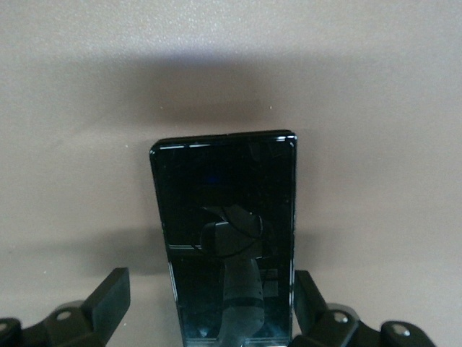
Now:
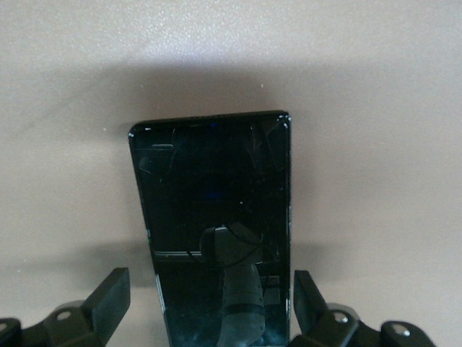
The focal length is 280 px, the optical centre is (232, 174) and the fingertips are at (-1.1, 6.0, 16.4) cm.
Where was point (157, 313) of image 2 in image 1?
[169, 294]
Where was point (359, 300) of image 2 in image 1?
[357, 287]
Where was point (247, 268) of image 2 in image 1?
[247, 263]
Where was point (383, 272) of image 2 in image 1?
[382, 261]
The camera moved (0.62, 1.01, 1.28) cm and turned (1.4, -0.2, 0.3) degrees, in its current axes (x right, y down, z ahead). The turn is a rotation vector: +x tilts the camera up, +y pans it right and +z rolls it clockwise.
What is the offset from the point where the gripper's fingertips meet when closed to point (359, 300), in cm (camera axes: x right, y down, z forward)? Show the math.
In image 1: (357, 287)
Lens distortion: small
Without the rotation = (357, 287) rotated by (-1.4, 0.2, -0.3) degrees = (360, 295)
Shift in y = 295 − 300 = -5 px, too small to triangulate
Depth ≈ 17.2 cm
Right of the camera = (x − centre x) × depth ÷ focal length = (359 − 232) × 17.2 ÷ 280 = 7.8 cm
Down from the camera = (y − centre y) × depth ÷ focal length = (300 − 174) × 17.2 ÷ 280 = 7.7 cm
From the fingertips = (right, down, depth) − fingertips = (7.8, 7.7, 17.2) − (-1.1, 6.0, 16.4) = (8.9, 1.7, 0.8) cm
Between the fingers? no
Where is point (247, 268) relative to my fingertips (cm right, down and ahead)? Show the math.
In image 1: (247, 263)
Lens distortion: small
Without the rotation = (247, 263) rotated by (-1.4, 0.2, -0.3) degrees = (249, 271)
Shift in y = 271 − 268 = 3 px, too small to triangulate
Depth ≈ 14.5 cm
Right of the camera = (x − centre x) × depth ÷ focal length = (247 − 232) × 14.5 ÷ 280 = 0.8 cm
Down from the camera = (y − centre y) × depth ÷ focal length = (268 − 174) × 14.5 ÷ 280 = 4.9 cm
From the fingertips = (right, down, depth) − fingertips = (0.8, 4.9, 14.5) − (-1.1, 6.0, 16.4) = (1.9, -1.1, -1.9) cm
Between the fingers? maybe
